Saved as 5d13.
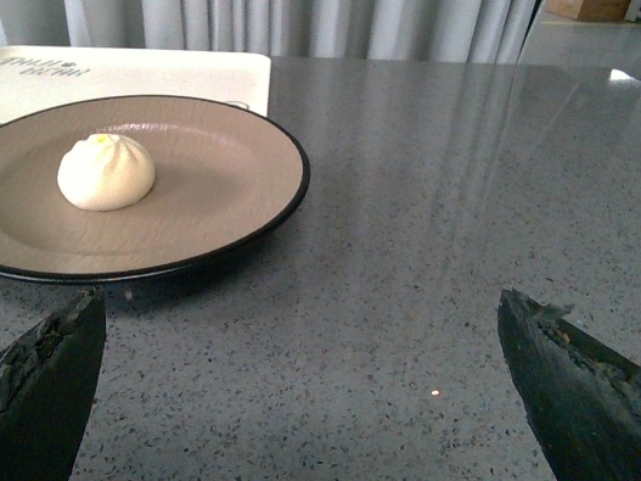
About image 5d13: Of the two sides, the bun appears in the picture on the left.
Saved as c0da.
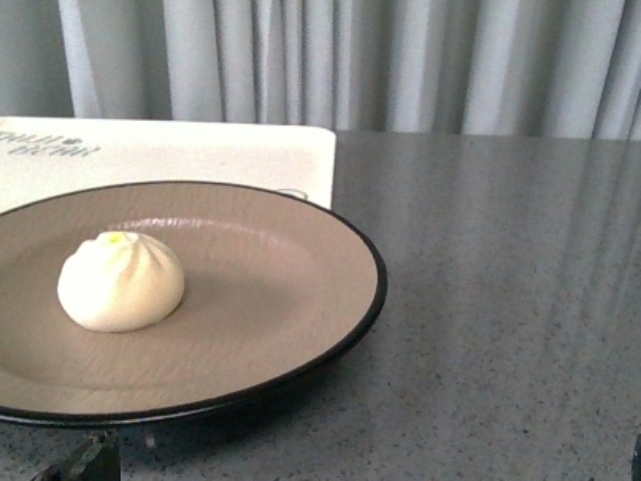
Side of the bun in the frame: left.
